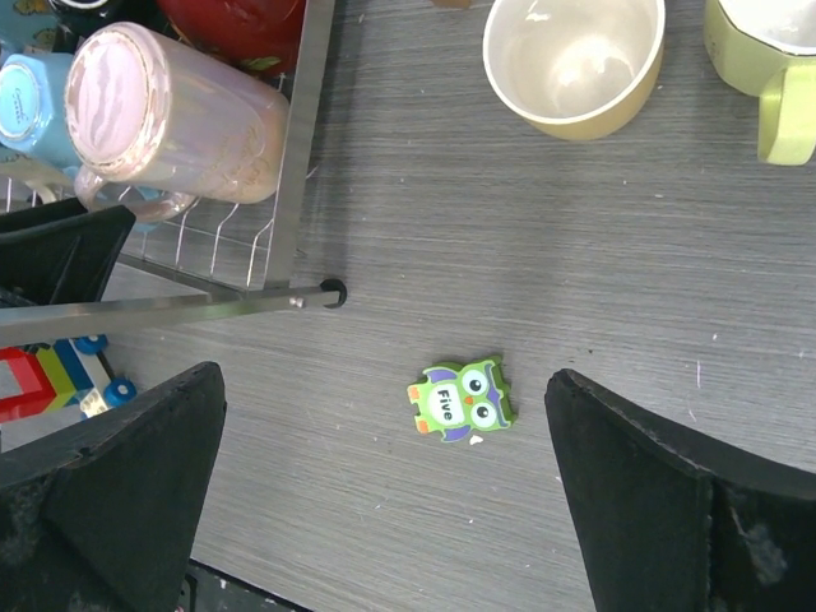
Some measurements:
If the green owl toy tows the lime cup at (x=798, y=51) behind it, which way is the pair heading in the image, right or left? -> Left.
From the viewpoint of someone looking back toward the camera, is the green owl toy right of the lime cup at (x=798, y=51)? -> Yes.
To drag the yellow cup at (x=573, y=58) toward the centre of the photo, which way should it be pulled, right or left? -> Left.
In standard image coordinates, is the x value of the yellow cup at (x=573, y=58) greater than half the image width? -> Yes.
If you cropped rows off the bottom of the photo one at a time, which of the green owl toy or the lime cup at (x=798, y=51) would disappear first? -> The green owl toy.
